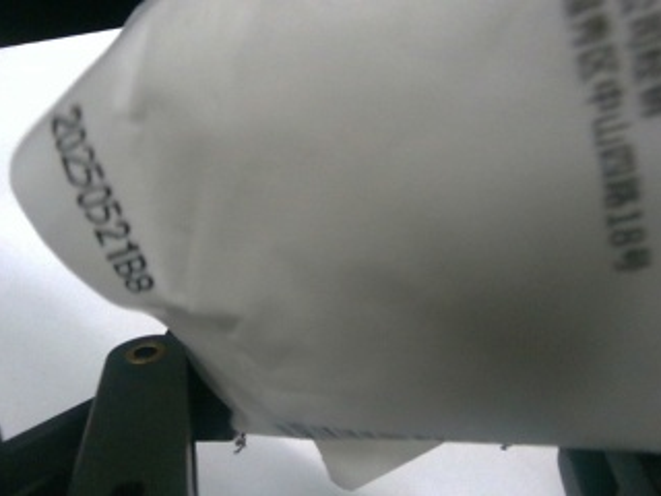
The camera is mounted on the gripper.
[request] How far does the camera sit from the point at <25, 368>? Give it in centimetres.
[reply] 15.1
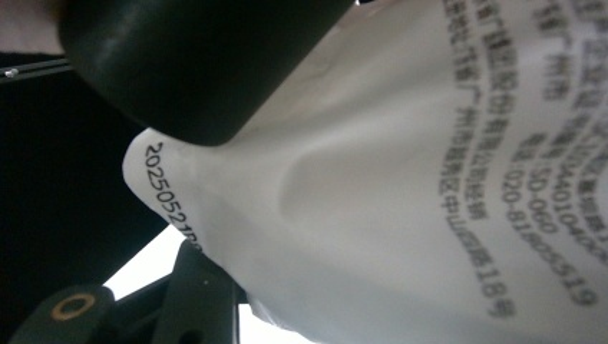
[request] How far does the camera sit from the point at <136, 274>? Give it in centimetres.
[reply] 38.2
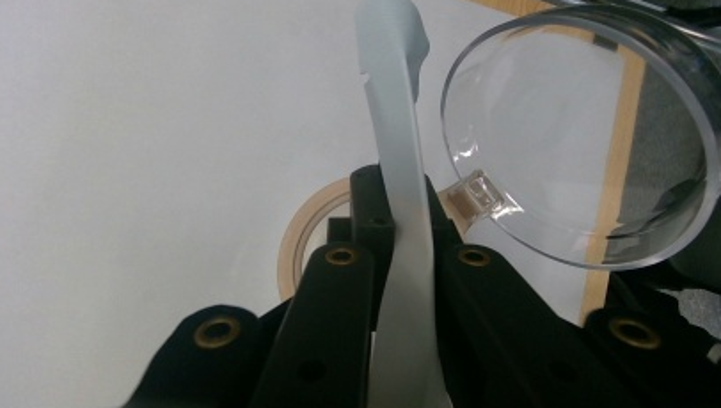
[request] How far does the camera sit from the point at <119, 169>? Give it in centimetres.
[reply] 24.5
